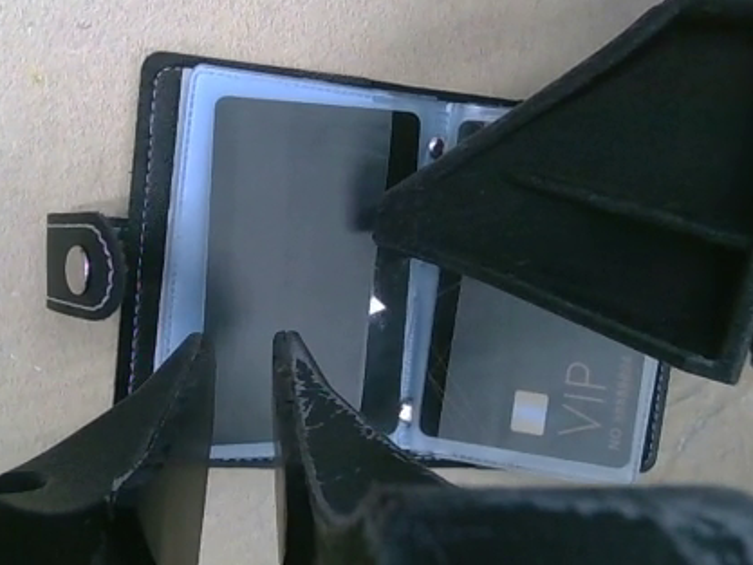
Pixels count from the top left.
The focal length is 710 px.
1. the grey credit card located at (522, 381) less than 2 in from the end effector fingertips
No.
